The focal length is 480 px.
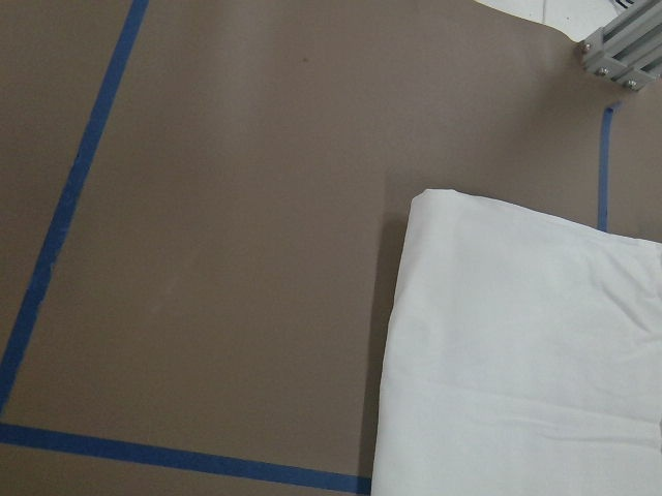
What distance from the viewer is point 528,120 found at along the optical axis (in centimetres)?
40.9

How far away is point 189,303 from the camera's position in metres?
0.295

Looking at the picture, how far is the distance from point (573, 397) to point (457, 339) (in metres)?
0.103

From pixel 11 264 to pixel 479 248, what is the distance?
30.7 centimetres

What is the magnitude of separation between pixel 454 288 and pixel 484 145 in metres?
0.124

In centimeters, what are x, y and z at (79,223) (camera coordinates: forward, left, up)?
(28.7, 15.1, 1.6)

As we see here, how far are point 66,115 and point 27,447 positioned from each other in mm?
195

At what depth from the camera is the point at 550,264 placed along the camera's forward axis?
0.382m

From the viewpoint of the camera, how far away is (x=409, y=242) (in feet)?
1.114

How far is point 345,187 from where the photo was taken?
344 mm

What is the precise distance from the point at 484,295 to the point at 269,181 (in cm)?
17.8

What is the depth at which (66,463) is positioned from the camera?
10.15 inches

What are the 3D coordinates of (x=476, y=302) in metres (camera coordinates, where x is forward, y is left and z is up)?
(0.354, -0.106, -0.038)

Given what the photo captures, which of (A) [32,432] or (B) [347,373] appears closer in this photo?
(A) [32,432]

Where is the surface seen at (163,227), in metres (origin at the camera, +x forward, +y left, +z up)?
(0.301, 0.105, 0.014)

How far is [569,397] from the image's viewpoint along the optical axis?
35.6cm

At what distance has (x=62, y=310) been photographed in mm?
274

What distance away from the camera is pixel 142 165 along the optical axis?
0.305 metres

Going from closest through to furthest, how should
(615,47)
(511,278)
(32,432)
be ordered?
1. (32,432)
2. (511,278)
3. (615,47)

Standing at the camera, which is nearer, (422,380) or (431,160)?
(422,380)

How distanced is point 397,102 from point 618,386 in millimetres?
279

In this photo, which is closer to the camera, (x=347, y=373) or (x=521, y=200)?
(x=347, y=373)

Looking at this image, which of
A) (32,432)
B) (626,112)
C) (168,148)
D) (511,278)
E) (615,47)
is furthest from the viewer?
(626,112)
